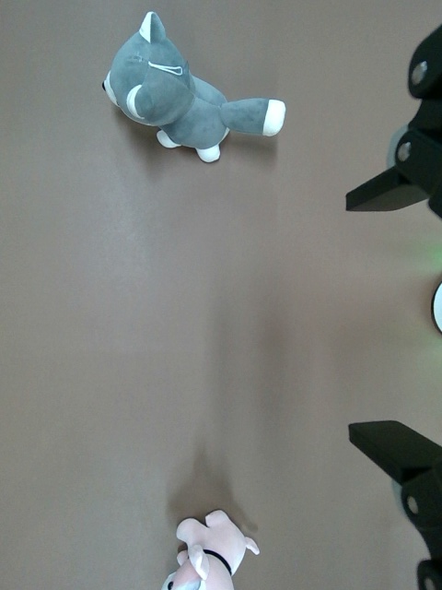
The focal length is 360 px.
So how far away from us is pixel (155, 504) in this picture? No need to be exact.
I'd estimate 63 cm.
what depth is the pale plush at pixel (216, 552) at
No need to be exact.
Around 57 cm.
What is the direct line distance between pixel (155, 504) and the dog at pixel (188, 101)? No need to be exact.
67 cm
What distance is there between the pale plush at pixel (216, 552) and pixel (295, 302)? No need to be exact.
Approximately 44 cm.
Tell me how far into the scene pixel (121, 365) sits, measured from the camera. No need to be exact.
Its depth is about 62 cm.
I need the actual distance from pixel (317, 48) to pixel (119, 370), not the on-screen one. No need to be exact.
Roughly 69 cm in a straight line.
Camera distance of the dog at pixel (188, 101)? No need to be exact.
52 cm, roughly.
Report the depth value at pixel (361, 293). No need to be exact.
I'd estimate 69 cm.
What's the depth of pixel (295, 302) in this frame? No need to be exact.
About 67 cm from the camera.
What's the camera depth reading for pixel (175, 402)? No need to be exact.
About 63 cm from the camera.
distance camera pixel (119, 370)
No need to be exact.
I'd estimate 62 cm.
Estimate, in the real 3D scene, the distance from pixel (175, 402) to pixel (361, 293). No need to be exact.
My estimate is 41 cm.
